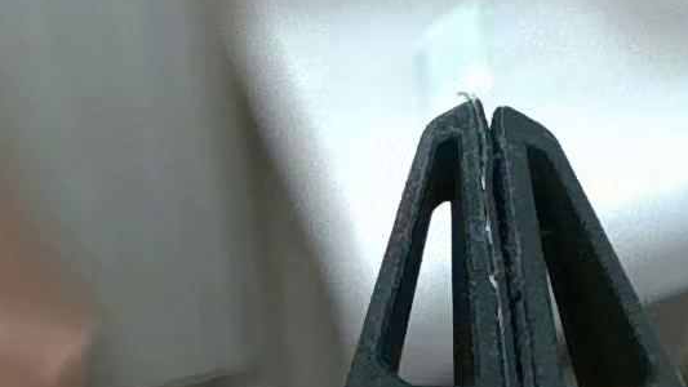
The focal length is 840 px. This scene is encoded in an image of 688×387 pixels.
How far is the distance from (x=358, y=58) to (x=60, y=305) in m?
0.363

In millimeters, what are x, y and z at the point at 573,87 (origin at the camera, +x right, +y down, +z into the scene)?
(116, -54, 410)

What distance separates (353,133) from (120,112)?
0.425m

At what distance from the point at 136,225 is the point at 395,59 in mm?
501

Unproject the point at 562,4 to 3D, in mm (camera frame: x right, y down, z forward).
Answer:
(125, -109, 465)

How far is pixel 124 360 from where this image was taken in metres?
1.001

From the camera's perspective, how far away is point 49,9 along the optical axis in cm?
66.7

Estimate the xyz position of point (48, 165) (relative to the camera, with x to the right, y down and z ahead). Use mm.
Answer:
(-262, -26, 773)

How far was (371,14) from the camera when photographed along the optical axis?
0.453m

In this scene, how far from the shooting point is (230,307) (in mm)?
989

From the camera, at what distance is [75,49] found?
69.7 centimetres

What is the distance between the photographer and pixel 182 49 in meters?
0.726

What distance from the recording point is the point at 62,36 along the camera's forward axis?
687 millimetres

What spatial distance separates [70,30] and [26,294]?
210 mm

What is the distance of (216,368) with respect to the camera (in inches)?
42.06

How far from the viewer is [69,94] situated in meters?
0.726
